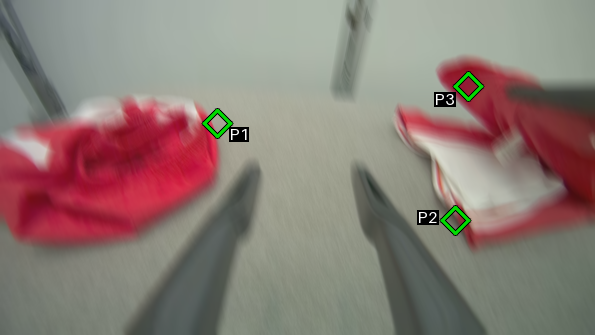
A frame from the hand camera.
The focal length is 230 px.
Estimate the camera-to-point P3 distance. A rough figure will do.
0.23 m
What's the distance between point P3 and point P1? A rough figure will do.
0.31 m
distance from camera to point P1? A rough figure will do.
0.32 m
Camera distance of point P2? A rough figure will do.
0.22 m
